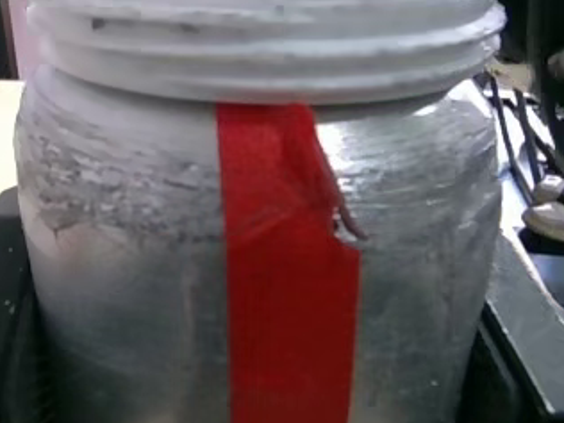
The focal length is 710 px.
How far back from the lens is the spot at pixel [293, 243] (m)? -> 0.056
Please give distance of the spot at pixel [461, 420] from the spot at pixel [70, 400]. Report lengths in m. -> 0.038
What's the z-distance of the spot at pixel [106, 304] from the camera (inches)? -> 2.3
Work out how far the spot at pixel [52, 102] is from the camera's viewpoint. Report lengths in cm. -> 5.9
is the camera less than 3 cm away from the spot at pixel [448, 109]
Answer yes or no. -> No.
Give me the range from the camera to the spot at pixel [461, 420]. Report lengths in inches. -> 2.9
